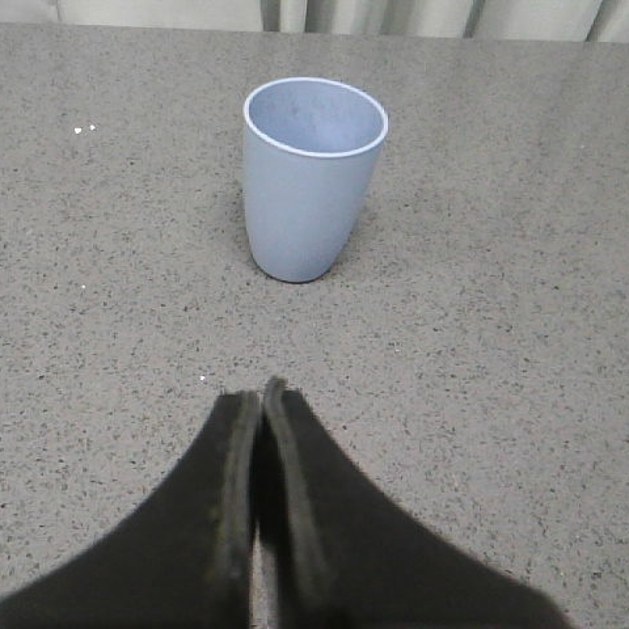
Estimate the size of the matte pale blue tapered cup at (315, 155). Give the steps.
Actual size ≈ 11.9 cm
Opposite edges: (315, 77), (315, 278)
Size in the image = 278 - 77 = 201 px
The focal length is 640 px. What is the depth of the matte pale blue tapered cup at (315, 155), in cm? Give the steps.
Distance from the camera = focal length · actual size / size in the image = 640 · 11.9 / 201 = 37.9 cm
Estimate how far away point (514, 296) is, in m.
0.414
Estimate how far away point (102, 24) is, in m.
0.626
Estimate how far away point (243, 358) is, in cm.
36.0
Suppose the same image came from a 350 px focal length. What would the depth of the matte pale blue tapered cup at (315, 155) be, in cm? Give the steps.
Distance from the camera = focal length · actual size / size in the image = 350 · 11.9 / 201 = 20.7 cm
